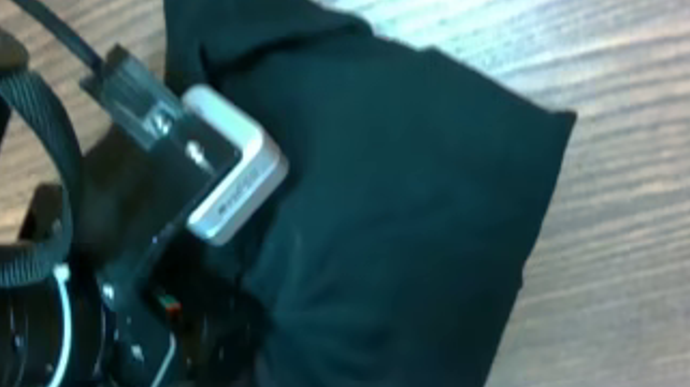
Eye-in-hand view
(1) Which object has the greater depth, point (635, 87) or point (233, 179)?
Solution: point (635, 87)
(2) Estimate how far point (233, 179) lies from point (145, 13) in the physical scene. Spell it out.
Solution: sixteen centimetres
(3) For this image, is point (188, 160) less than 44 centimetres away from the camera? True or false?
Solution: true
(4) Please determine how far apart point (246, 209) and point (398, 252) are. Spell it out.
Solution: ten centimetres
(5) Point (682, 194) is how far from the camera? Spell it out.
Solution: thirty-two centimetres
(6) Tell me the distance from the viewpoint to point (398, 252). Spell it out.
Solution: thirty-two centimetres
(7) Estimate depth: point (145, 13). Spell it out.
Solution: thirty-four centimetres
